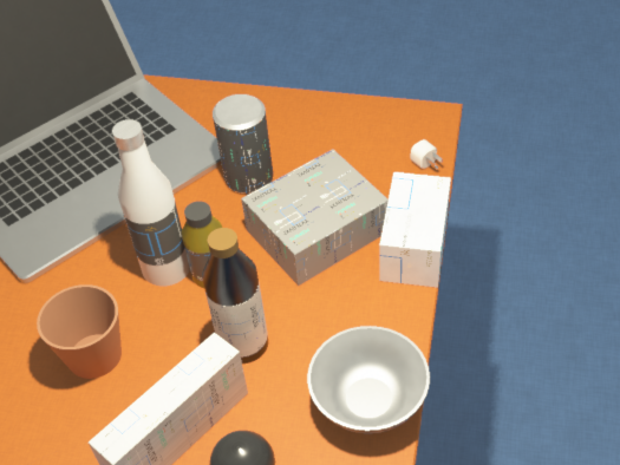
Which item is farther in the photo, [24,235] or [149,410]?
[24,235]

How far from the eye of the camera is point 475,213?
7.407ft

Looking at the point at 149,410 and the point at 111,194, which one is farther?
the point at 111,194

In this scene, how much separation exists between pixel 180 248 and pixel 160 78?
391 millimetres

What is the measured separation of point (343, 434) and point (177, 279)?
0.295 m

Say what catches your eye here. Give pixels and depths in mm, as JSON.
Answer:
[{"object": "can", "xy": [243, 143], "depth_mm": 1161}, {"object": "box", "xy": [415, 229], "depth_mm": 1083}, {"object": "bottle", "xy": [149, 209], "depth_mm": 1037}, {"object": "bowl", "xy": [369, 379], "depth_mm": 1027}]

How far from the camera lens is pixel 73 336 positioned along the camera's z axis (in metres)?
1.078

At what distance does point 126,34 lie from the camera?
2.809m

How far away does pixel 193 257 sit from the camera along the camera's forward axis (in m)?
1.092

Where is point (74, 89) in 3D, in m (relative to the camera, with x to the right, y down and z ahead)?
(-0.332, -0.203, 1.331)

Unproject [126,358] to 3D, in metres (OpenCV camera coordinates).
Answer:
(-0.211, 0.145, 1.072)

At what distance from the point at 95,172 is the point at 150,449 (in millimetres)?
462

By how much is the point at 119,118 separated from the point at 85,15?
149mm

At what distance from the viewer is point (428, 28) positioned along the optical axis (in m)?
2.753

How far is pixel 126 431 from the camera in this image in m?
0.912

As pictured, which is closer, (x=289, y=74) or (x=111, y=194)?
(x=111, y=194)

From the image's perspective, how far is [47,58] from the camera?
1.301 m

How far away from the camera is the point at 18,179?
4.125 ft
